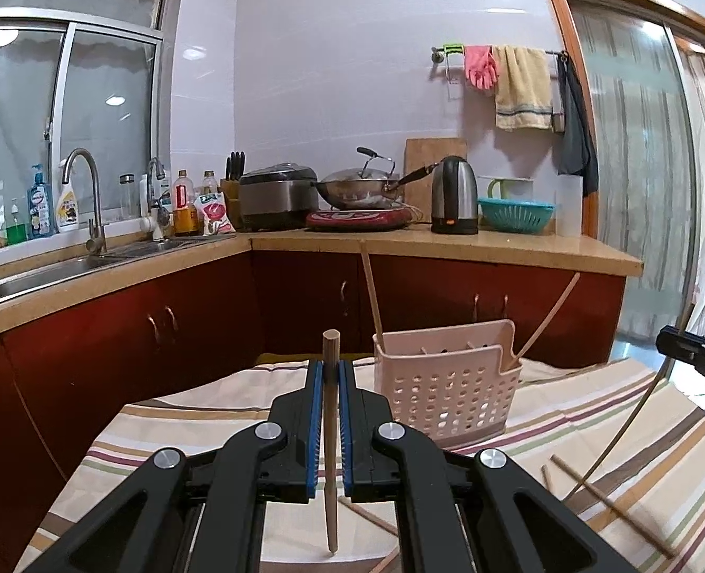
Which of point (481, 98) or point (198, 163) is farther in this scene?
point (198, 163)

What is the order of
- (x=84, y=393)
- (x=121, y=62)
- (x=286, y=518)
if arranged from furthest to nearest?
(x=121, y=62) > (x=84, y=393) > (x=286, y=518)

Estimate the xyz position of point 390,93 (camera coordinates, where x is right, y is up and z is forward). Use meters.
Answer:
(0.177, 0.843, 1.236)

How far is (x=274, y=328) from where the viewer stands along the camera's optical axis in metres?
1.06

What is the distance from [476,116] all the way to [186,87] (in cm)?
135.0

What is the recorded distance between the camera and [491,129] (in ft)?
3.67

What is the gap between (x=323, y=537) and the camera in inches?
9.72

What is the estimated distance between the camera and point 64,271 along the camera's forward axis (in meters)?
0.59

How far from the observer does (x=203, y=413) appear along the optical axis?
0.43m

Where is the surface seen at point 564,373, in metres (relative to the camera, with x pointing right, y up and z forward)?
(0.420, -0.169, 0.524)

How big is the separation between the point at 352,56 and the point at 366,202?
822mm

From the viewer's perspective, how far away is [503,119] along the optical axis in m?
1.04

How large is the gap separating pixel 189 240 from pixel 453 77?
122.1cm

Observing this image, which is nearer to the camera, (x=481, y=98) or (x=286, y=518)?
(x=286, y=518)

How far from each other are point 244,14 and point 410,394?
2147 mm

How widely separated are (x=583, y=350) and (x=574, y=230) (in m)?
0.45

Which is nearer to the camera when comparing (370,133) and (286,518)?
(286,518)

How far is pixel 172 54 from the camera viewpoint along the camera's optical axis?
1.10m

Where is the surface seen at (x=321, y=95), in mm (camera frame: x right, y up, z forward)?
(-134, 911, 1357)

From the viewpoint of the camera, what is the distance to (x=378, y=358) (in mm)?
341

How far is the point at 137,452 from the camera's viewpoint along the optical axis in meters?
0.33

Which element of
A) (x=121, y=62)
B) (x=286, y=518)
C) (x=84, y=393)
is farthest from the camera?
(x=121, y=62)

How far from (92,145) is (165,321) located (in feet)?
3.38
